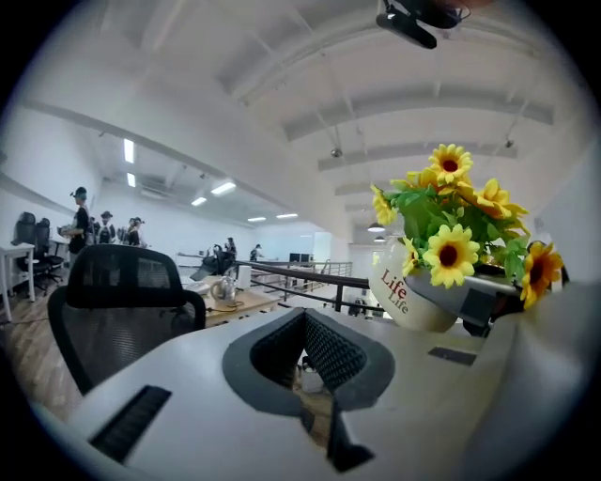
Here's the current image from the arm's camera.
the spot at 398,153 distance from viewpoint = 2.74 m
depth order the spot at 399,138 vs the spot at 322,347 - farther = The spot at 399,138
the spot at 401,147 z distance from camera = 2.57 m
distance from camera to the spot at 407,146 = 2.46 m
